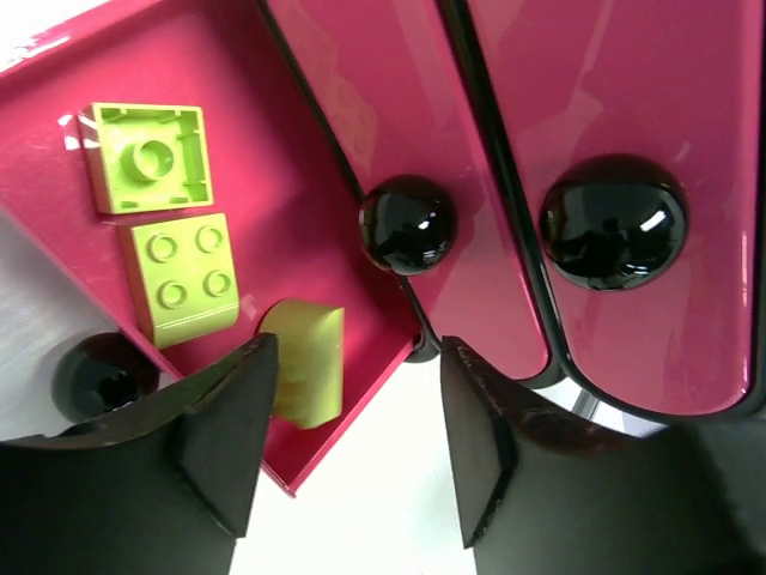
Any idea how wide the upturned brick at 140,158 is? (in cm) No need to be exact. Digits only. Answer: 3
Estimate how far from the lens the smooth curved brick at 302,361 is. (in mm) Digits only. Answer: 174
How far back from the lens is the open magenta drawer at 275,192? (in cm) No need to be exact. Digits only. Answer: 20
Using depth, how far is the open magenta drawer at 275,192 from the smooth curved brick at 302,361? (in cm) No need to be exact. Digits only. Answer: 7
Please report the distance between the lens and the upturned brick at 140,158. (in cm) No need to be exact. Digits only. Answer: 14
